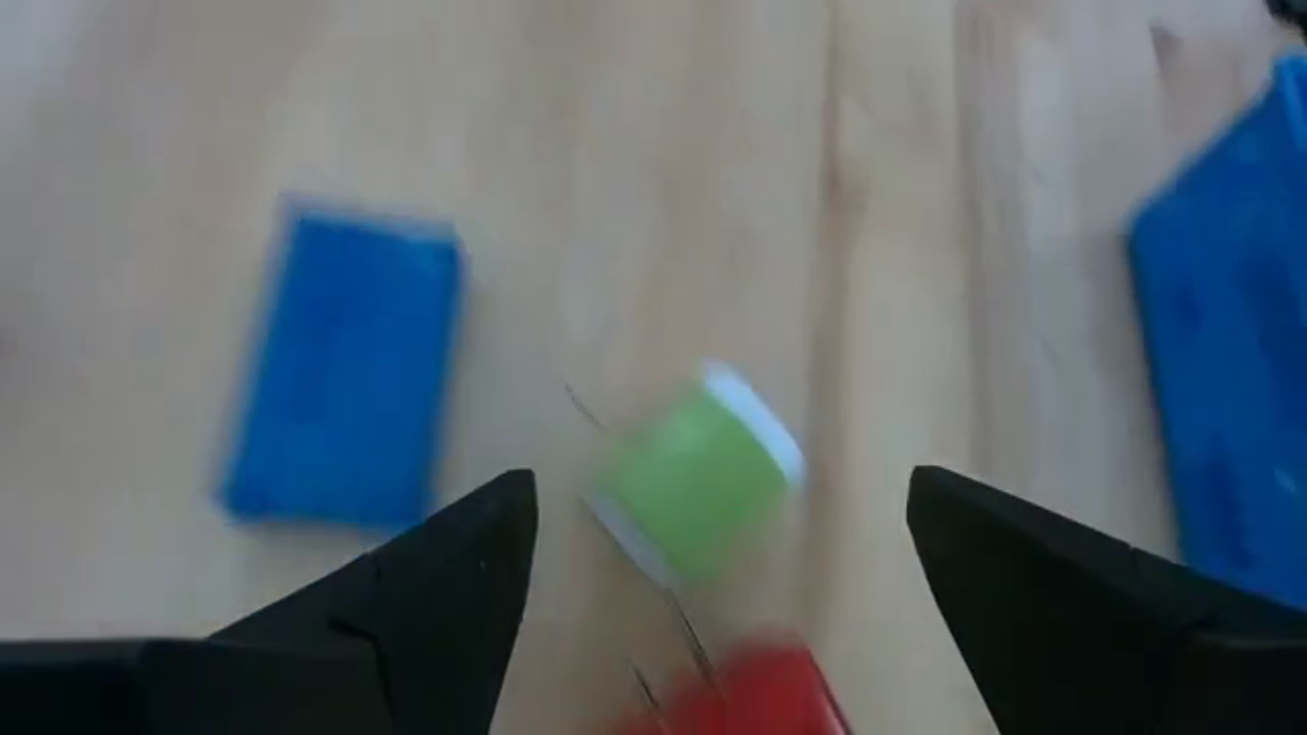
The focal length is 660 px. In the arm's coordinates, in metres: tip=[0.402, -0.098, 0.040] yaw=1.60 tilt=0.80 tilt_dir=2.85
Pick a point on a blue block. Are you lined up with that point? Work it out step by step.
Blue block: at (337, 437)
Going straight down, the gripper lands at: (691, 506)
Error right in the image ≈ -0.064 m
Error up in the image ≈ 0.011 m
Image right, in the arm's axes = (cos(yaw), sin(yaw)) = (cos(1.60), sin(1.60)) = (-0.029, 1.000)
Image up, in the arm's axes = (-sin(yaw), cos(yaw)) = (-1.000, -0.029)
Move = error right × image right + error up × image up = -0.064 × (-0.029, 1.000) + 0.011 × (-1.000, -0.029) = (-0.009, -0.064) m
Target = tip + move = (0.402, -0.098) + (-0.009, -0.064) = (0.393, -0.162) m
Distance to move = √((-0.009)² + (-0.064)²) = 0.065 m
Lined up (within 0.02 m)? 0.065 ≥ 0.02, so no
